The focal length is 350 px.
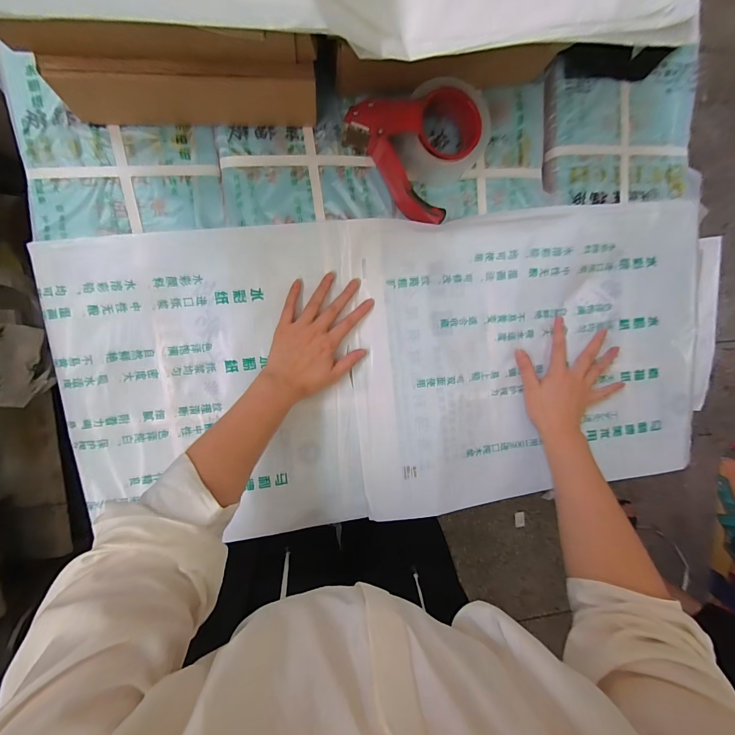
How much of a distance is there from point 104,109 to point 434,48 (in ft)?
1.214

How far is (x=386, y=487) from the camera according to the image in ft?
1.576

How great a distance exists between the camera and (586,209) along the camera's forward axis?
0.490m

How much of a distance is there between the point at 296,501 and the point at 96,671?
285mm

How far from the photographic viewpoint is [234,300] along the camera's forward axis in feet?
1.468

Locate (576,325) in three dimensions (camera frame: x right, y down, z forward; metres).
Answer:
(0.304, -0.061, 0.513)

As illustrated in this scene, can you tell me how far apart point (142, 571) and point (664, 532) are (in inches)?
76.93

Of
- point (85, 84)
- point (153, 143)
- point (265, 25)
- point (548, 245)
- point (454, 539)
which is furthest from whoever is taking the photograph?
point (454, 539)

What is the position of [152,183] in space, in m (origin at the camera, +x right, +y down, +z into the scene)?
(-0.259, -0.222, 0.424)

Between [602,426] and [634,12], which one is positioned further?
[602,426]

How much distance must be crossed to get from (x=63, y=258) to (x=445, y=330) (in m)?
0.473

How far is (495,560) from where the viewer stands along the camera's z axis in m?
1.342

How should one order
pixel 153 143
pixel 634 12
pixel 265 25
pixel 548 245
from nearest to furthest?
1. pixel 265 25
2. pixel 634 12
3. pixel 153 143
4. pixel 548 245

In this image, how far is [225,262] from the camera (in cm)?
43.8

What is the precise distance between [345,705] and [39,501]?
117.3 cm

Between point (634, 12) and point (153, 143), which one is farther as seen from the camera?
point (153, 143)

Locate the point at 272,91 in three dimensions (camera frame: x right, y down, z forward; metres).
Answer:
(-0.113, -0.328, 0.418)

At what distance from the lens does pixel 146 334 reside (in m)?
0.439

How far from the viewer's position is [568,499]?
41.4 centimetres

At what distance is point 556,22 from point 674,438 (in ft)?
1.837

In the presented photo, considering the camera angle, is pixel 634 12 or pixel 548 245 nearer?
pixel 634 12

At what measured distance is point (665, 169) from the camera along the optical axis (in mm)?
513

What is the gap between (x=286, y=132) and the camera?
0.439m
